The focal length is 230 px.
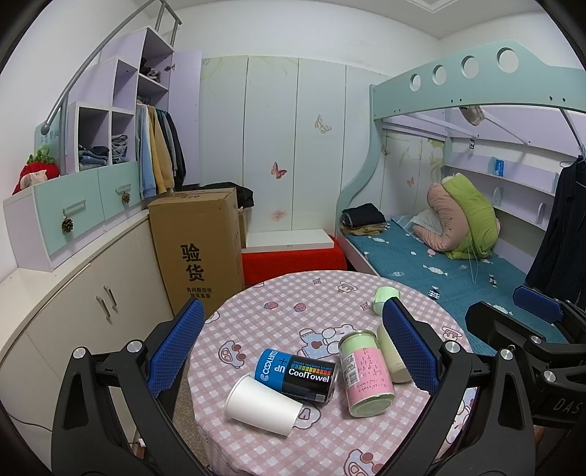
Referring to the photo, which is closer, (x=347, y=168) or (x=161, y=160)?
(x=161, y=160)

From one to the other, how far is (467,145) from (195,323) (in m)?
2.372

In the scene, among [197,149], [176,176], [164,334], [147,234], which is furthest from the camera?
[197,149]

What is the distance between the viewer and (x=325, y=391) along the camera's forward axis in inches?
9.69

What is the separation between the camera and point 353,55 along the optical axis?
56.28 inches

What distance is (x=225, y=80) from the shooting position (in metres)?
1.388

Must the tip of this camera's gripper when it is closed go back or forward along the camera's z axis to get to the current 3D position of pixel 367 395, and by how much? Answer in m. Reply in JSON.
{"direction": "forward", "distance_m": 0.090}

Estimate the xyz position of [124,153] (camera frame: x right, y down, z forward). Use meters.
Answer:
(-0.950, -0.461, 0.934)

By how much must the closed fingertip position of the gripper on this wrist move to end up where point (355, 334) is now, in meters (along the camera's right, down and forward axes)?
(0.102, 0.127, 0.202)

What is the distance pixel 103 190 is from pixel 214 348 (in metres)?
0.881

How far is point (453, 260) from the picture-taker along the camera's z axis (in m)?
1.269

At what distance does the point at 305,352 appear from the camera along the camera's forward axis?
37.4cm

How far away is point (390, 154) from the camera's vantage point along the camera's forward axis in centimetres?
176.9

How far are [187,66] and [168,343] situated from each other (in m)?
1.931

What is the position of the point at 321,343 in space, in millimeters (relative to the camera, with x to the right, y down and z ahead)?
(54, 206, 393)

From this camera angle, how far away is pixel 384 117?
144.4 cm

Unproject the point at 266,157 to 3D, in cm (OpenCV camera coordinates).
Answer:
(-21.1, -61.0, 166.8)

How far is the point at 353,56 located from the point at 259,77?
0.854 meters

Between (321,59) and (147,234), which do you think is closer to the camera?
(147,234)

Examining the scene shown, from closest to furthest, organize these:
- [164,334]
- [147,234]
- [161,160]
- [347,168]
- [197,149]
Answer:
[164,334], [147,234], [161,160], [197,149], [347,168]

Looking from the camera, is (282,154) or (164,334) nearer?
(164,334)

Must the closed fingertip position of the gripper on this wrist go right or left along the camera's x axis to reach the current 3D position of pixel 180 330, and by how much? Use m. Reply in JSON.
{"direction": "left", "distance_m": 0.049}

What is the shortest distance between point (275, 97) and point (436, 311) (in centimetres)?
171.6

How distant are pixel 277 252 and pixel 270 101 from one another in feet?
3.786

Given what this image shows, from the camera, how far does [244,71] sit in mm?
1385

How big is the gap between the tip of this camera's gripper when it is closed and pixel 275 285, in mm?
469

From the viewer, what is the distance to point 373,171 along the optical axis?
1.787 m
